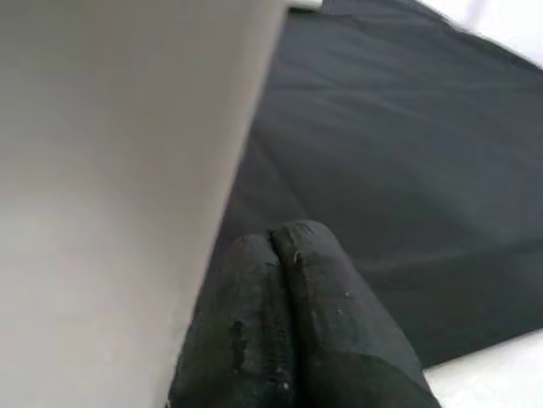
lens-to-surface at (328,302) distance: 7 cm.
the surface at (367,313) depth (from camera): 7 cm.
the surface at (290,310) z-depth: 7 cm.
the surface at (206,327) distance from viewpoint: 7 cm.
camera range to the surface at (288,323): 7 cm.
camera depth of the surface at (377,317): 7 cm.
